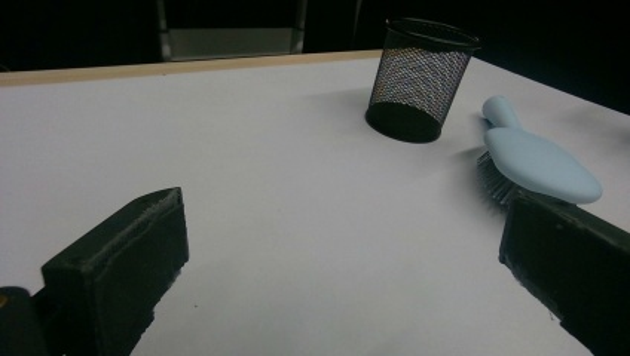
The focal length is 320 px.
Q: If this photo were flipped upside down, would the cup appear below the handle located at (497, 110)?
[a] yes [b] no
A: a
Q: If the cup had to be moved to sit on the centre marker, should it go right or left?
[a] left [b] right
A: a
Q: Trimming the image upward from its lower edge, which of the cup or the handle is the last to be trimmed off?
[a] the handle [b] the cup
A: b
